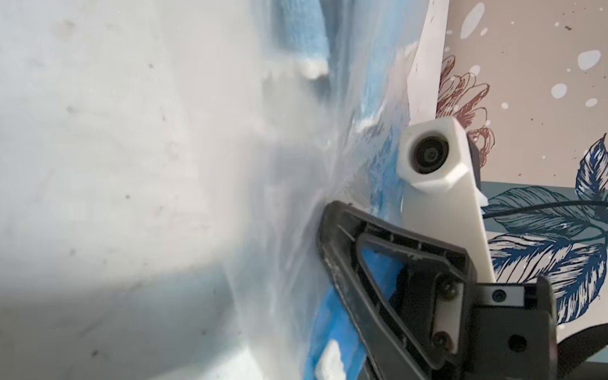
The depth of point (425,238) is 14.3 cm.
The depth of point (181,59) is 8.1 cm.
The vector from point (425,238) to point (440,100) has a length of 65.1 cm.
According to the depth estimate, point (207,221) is 9.6 cm from the camera.
